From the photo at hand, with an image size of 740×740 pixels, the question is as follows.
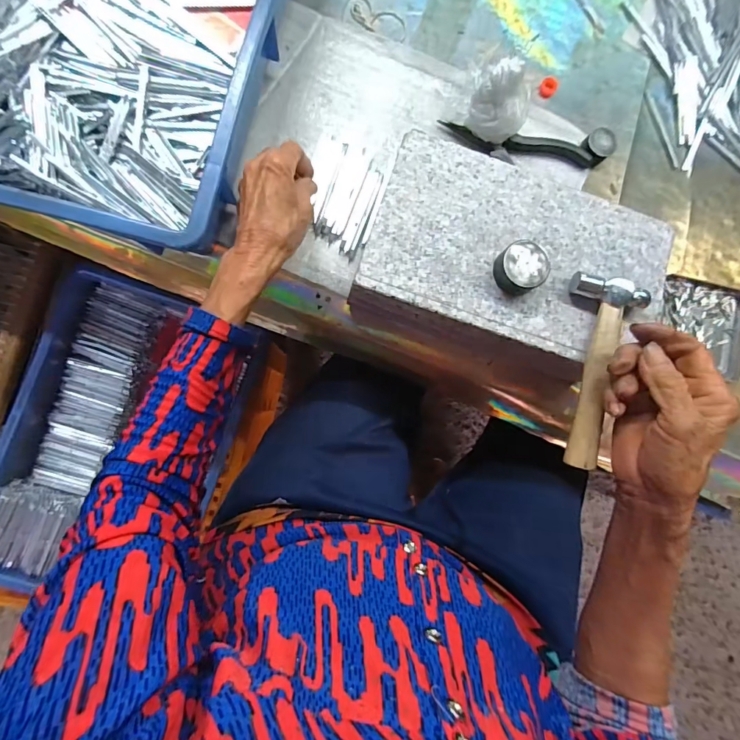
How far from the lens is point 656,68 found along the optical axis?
463 millimetres

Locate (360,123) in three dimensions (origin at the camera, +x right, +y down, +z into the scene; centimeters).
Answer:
(-1.0, -24.7, 42.0)

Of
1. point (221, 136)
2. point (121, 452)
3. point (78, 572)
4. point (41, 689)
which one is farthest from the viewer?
point (221, 136)

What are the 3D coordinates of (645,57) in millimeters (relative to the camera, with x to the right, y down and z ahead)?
(306, -347, 464)

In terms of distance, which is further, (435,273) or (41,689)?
(435,273)

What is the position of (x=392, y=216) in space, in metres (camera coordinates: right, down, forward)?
(0.018, -0.123, 0.335)

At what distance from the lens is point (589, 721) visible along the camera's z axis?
31.3 cm

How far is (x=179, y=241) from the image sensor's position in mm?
318

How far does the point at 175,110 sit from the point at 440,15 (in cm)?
29.5

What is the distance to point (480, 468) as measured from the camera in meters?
0.51

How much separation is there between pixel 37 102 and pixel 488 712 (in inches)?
22.41

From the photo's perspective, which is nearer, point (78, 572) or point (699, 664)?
point (78, 572)

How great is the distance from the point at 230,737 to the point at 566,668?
308 millimetres

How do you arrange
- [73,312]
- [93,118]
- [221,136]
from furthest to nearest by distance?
1. [73,312]
2. [93,118]
3. [221,136]

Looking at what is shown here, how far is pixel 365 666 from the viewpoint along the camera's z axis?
0.23m

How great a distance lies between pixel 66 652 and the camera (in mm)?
180

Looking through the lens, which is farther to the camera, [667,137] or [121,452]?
[667,137]

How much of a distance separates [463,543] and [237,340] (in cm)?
29.5

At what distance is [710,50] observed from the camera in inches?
18.10

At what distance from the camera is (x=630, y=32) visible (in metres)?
0.47

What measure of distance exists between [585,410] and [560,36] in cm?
42.3

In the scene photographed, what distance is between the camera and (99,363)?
60.1cm

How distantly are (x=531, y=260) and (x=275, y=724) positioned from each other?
1.056ft
